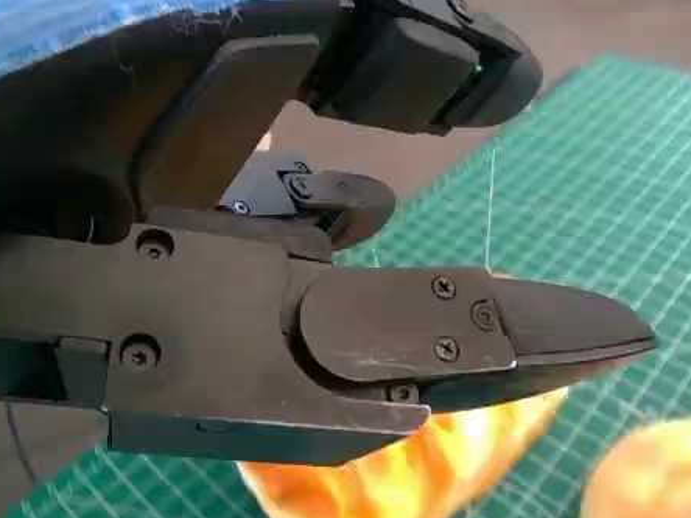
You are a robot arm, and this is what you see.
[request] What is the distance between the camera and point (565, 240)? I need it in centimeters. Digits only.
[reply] 28.6
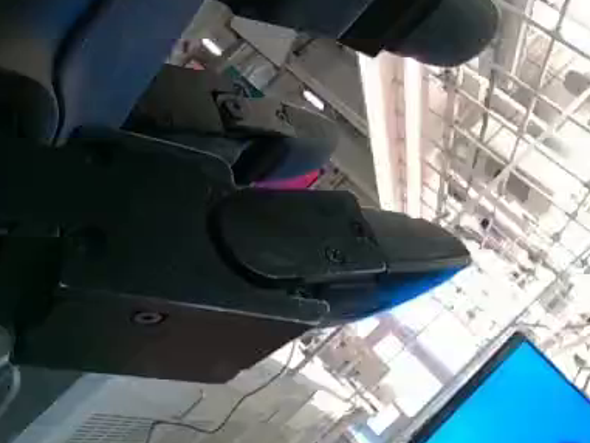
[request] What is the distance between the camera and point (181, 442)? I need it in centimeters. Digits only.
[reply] 173.6
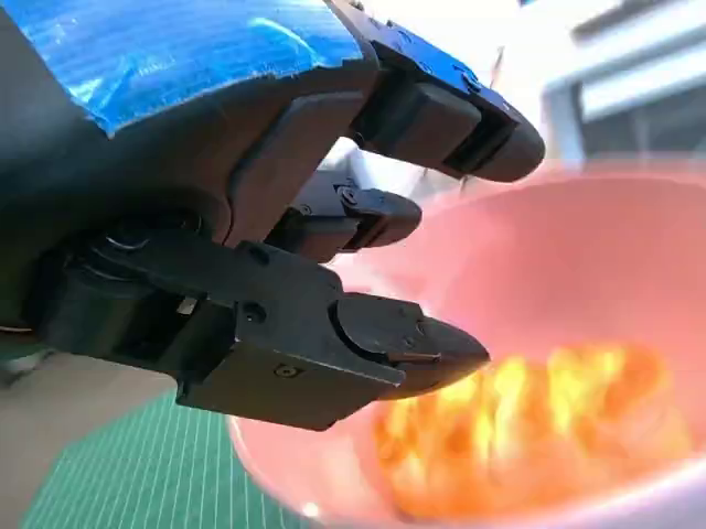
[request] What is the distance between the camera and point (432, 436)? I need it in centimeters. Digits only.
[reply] 14.3
